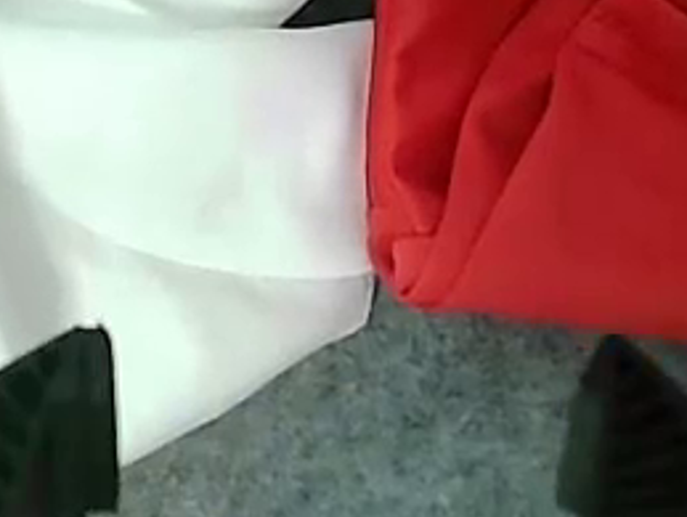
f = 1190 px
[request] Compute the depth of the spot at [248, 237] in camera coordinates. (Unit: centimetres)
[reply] 21.2
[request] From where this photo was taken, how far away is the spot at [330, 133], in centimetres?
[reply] 21.3
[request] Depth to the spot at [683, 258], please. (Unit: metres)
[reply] 0.215
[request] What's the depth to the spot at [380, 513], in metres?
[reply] 0.255
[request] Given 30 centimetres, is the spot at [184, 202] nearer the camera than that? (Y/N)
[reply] Y
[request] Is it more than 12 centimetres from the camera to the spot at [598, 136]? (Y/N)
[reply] Y
